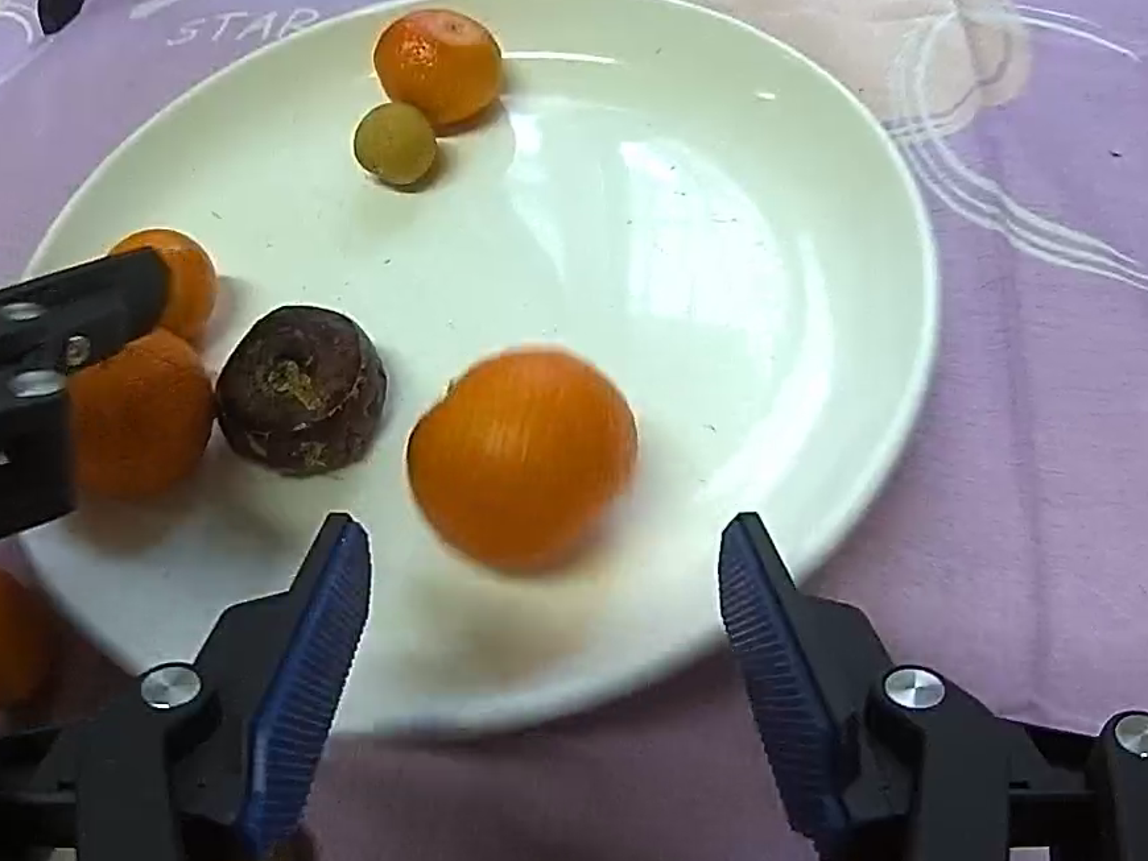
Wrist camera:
the orange camera distance - 145 millimetres.
the orange physical width - 38 millimetres.
